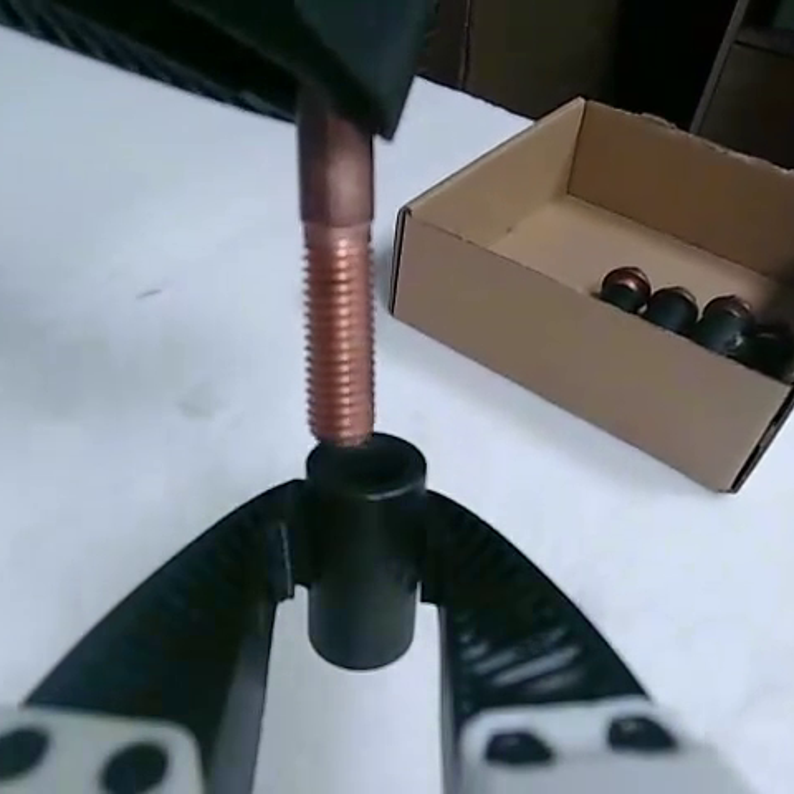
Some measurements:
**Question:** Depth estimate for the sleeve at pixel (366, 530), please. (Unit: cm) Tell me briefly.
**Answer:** From where the picture was taken, the sleeve at pixel (366, 530) is about 12.3 centimetres away.

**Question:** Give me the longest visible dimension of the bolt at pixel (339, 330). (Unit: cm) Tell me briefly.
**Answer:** Along its longest axis, the bolt at pixel (339, 330) measures 4.8 centimetres.

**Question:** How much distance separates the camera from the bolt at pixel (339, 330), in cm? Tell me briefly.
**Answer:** Along the camera's viewing axis, the bolt at pixel (339, 330) is 10.8 centimetres out.

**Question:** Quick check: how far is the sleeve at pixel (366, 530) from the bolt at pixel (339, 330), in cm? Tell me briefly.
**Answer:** Going straight from the sleeve at pixel (366, 530) to the bolt at pixel (339, 330) covers 3.5 centimetres.

